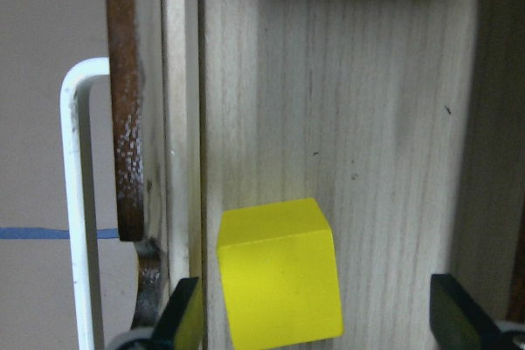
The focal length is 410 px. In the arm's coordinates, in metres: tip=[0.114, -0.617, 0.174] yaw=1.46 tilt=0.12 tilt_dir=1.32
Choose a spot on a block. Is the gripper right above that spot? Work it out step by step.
Block: pixel (276, 257)
Going straight down, the gripper lands at: (310, 280)
Gap right in the picture ≈ -0.013 m
Gap up in the picture ≈ 0.012 m
Picture right, in the arm's axes = (cos(yaw), sin(yaw)) = (cos(1.46), sin(1.46)) = (0.111, 0.994)
Picture up, in the arm's axes = (-sin(yaw), cos(yaw)) = (-0.994, 0.111)
Move = gap right × picture right + gap up × picture up = -0.013 × (0.111, 0.994) + 0.012 × (-0.994, 0.111) = (-0.013, -0.012) m
New position = tip + move = (0.114, -0.617) + (-0.013, -0.012) = (0.101, -0.629) m
Distance to move = √((-0.013)² + (-0.012)²) = 0.018 m
Lined up (within 0.02 m)? 0.018 < 0.02, so yes
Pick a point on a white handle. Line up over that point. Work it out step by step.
White handle: pixel (88, 71)
Going straight down, the gripper lands at: (310, 280)
Gap right in the picture ≈ -0.085 m
Gap up in the picture ≈ 0.087 m
Picture right, in the arm's axes = (cos(yaw), sin(yaw)) = (cos(1.46), sin(1.46)) = (0.111, 0.994)
Picture up, in the arm's axes = (-sin(yaw), cos(yaw)) = (-0.994, 0.111)
Move = gap right × picture right + gap up × picture up = -0.085 × (0.111, 0.994) + 0.087 × (-0.994, 0.111) = (-0.096, -0.075) m
New position = tip + move = (0.114, -0.617) + (-0.096, -0.075) = (0.018, -0.692) m
Distance to move = √((-0.096)² + (-0.075)²) = 0.122 m
Lined up before moving (within 0.02 m)? 0.122 ≥ 0.02, so no
